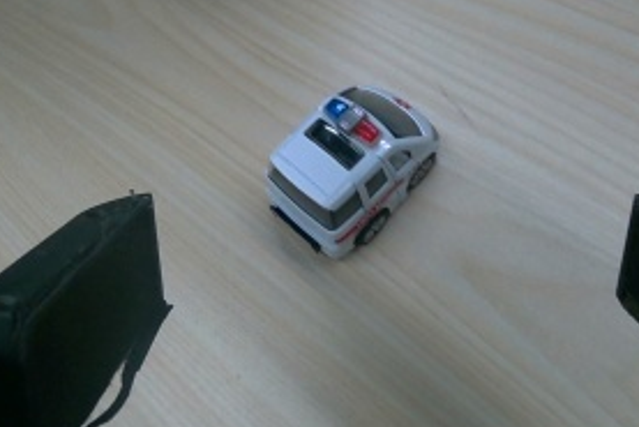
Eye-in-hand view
Q: How far from the camera would you say the toy police car is?
A: 157 mm.
Q: Judging by the image, how wide do you think the toy police car is?
A: 60 mm.
